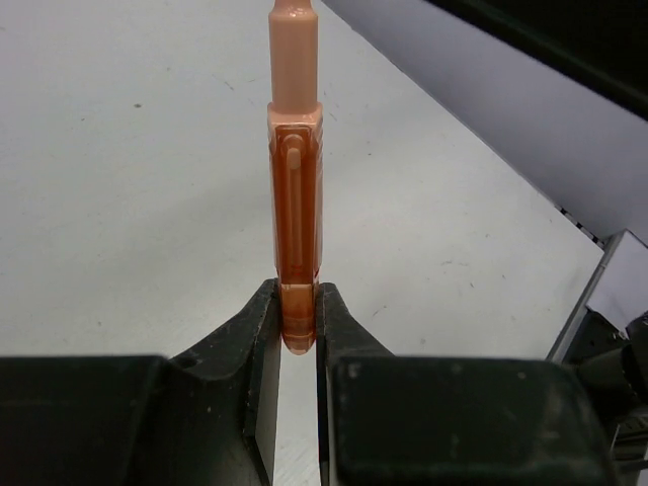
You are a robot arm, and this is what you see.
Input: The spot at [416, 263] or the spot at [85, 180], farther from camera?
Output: the spot at [416, 263]
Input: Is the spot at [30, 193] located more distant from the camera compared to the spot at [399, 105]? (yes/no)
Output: no
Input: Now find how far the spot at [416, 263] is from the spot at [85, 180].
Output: about 13.1 in
